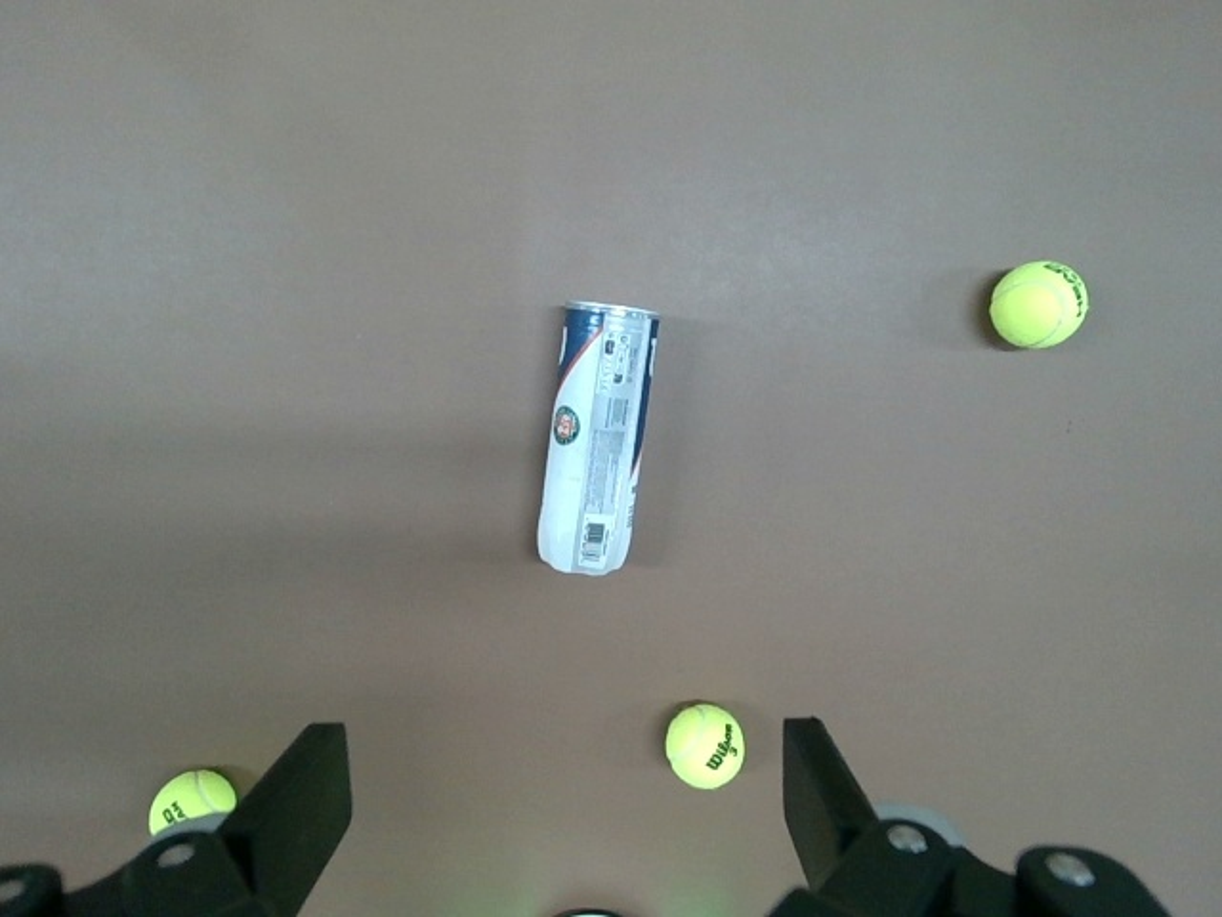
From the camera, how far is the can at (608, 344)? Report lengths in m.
0.545 m
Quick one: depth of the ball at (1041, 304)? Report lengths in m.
0.552 m
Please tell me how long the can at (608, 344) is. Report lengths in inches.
8.1 in
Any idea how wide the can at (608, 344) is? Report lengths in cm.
6.7 cm
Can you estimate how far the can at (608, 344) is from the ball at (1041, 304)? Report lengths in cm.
32.8 cm
